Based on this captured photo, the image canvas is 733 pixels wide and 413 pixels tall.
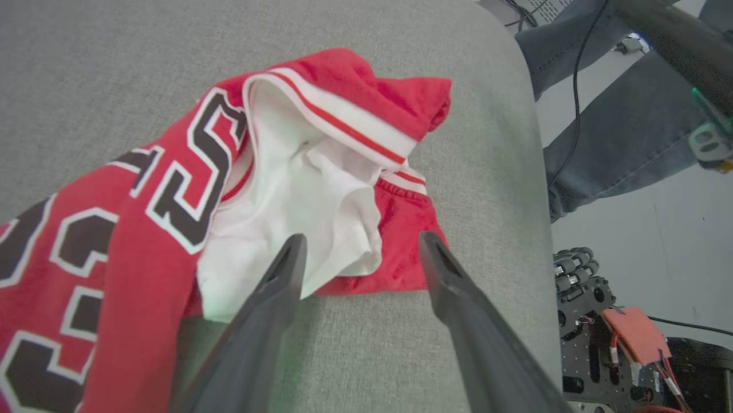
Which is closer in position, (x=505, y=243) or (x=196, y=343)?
(x=196, y=343)

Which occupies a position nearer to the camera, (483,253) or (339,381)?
(339,381)

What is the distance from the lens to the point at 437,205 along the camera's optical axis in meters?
0.210

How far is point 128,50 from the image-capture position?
0.619 feet

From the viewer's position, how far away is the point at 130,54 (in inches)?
7.40

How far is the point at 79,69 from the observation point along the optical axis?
0.577 feet

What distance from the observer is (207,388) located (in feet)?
0.174

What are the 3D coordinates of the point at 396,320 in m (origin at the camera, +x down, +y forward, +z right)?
(0.074, 0.172, 0.019)

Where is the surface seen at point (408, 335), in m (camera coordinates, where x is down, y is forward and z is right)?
(0.083, 0.171, 0.027)

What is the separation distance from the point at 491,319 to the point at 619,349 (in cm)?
50.5

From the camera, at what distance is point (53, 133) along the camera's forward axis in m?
0.158

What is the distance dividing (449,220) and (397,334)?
0.288 ft

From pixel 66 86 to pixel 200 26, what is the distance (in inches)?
3.80

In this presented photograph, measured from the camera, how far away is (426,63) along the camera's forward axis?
0.846 feet

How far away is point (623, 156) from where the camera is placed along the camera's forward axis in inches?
18.01

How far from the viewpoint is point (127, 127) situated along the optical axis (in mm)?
168

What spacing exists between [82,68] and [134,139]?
0.070 m

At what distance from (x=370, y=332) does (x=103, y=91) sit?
0.738 ft

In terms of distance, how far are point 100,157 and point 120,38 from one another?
0.097 meters

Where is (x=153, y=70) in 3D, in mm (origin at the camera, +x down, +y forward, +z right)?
(-87, 187, -142)
